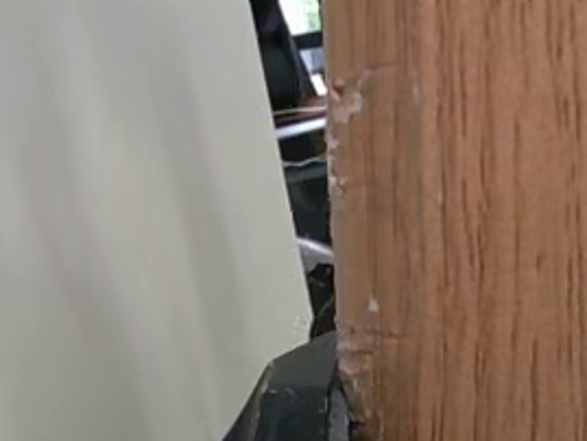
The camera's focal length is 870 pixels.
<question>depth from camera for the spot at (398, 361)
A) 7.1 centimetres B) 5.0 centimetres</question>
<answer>A</answer>
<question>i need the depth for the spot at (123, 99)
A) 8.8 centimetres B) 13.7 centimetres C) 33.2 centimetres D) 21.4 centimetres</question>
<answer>C</answer>
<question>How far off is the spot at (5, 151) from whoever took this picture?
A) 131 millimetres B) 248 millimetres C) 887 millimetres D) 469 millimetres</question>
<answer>B</answer>
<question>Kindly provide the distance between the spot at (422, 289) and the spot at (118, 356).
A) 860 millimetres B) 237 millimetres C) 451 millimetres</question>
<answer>B</answer>
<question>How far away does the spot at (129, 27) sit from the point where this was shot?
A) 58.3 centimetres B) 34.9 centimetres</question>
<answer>B</answer>
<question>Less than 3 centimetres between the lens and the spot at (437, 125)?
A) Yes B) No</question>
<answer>B</answer>
